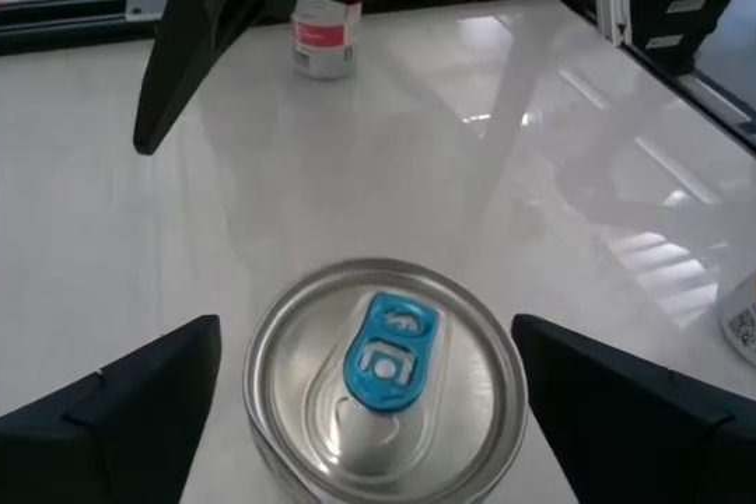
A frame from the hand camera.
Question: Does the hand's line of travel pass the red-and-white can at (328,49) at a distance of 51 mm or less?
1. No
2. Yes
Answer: 1.

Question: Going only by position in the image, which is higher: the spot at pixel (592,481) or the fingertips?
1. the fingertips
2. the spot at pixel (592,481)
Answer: 1.

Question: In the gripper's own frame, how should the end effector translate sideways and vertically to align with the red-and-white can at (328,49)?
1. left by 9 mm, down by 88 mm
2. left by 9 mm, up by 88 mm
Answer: 2.

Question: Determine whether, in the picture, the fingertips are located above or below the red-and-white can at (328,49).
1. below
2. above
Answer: 1.

